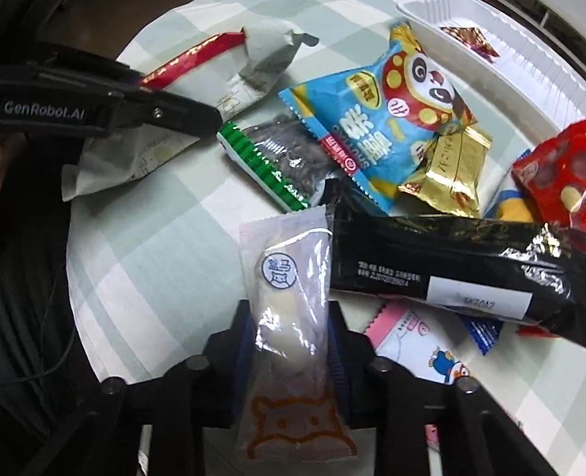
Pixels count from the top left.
<question>depth from camera for pixel (171, 38)
Reply in plain English.</question>
<answer>The distance between the lens and pixel (171, 38) is 8.1 in.</answer>
<question>depth from camera for pixel (169, 384)
Reply in plain English.</question>
<answer>The distance between the lens and pixel (169, 384) is 2.7 in.</answer>
<question>depth from camera for pixel (315, 155)
Reply in plain English.</question>
<answer>The distance between the lens and pixel (315, 155) is 5.7 in.</answer>
<question>depth from camera for pixel (153, 324)
Reply in plain English.</question>
<answer>The distance between the lens and pixel (153, 324) is 4.7 in.</answer>
<question>depth from camera for pixel (294, 382)
Reply in plain English.</question>
<answer>The distance between the lens and pixel (294, 382) is 4.0 in.</answer>
